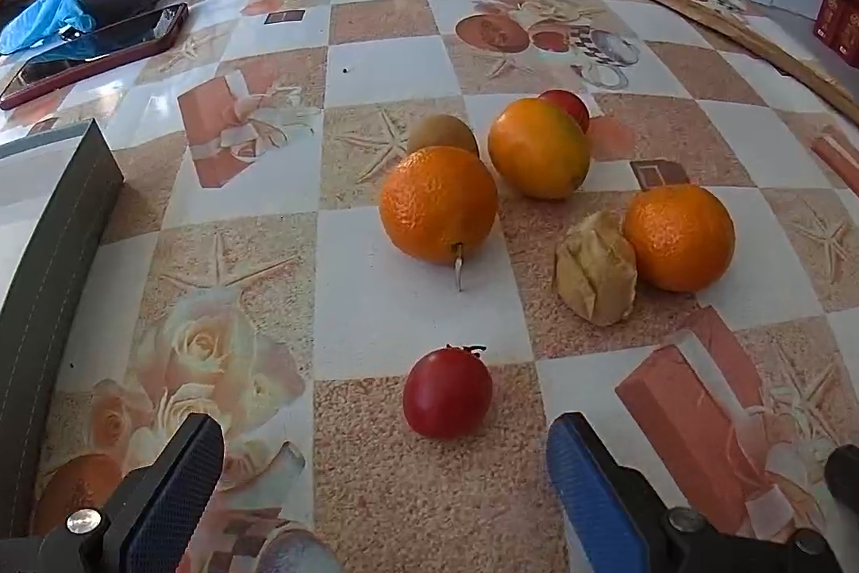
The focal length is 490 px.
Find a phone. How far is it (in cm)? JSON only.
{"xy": [94, 56], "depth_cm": 27.9}
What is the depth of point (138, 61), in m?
0.273
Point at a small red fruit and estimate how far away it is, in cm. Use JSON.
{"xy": [448, 391], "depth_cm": 11.3}
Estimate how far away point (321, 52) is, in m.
0.242
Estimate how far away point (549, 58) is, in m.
0.226
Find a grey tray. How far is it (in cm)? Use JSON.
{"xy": [31, 298], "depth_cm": 13.5}
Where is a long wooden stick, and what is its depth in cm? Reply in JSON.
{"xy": [753, 44], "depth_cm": 22.7}
